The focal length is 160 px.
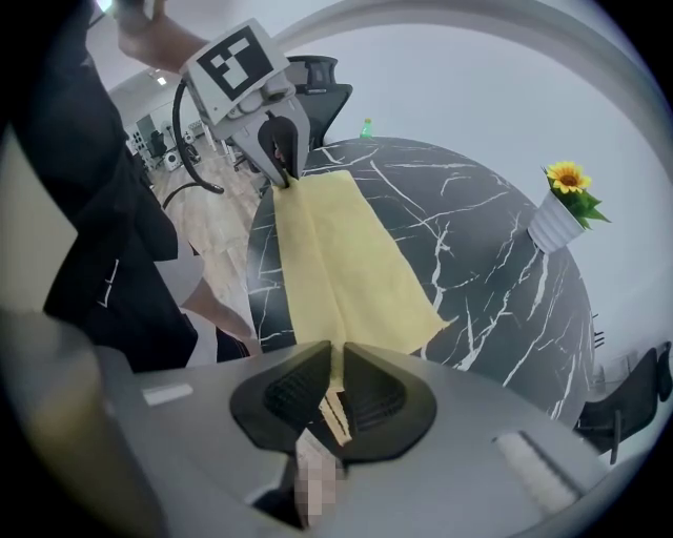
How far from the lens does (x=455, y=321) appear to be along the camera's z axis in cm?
12.3

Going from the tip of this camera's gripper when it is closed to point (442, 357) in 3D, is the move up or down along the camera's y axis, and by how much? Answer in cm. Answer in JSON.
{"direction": "down", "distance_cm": 2.3}

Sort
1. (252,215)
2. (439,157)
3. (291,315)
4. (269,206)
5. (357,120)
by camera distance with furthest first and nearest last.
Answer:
(252,215), (357,120), (439,157), (269,206), (291,315)

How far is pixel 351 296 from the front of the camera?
0.137 meters

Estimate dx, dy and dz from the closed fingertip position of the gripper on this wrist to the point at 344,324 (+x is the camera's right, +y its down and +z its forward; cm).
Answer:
(1.0, -0.2, 2.6)

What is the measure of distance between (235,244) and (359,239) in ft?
4.075

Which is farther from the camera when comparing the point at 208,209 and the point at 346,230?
the point at 208,209

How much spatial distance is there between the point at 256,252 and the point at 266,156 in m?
0.121

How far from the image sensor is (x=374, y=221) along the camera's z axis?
0.189m

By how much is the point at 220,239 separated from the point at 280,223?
4.336 feet

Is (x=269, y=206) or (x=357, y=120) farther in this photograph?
(x=357, y=120)

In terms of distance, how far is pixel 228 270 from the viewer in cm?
95.9

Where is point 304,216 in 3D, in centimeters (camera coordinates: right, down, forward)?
(-4.3, -5.8, 18.3)

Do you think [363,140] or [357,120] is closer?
[363,140]

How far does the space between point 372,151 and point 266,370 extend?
43.4cm

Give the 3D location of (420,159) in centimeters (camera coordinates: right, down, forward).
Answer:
(19.9, -26.5, 32.8)

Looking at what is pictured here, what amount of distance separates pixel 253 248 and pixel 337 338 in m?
0.128

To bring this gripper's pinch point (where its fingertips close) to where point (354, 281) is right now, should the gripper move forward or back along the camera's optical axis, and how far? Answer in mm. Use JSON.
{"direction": "forward", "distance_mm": 37}

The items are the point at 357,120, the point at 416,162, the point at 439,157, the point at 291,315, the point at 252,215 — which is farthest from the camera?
the point at 252,215

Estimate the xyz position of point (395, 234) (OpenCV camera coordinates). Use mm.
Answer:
(65, -35, 178)

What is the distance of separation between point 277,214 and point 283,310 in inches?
4.88

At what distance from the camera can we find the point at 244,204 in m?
1.352

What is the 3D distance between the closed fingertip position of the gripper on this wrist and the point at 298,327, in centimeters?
3.3

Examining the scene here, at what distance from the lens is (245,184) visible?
1569 millimetres

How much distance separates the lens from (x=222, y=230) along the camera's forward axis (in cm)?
116.5

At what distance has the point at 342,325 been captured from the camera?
132mm

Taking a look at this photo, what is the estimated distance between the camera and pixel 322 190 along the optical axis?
222 millimetres
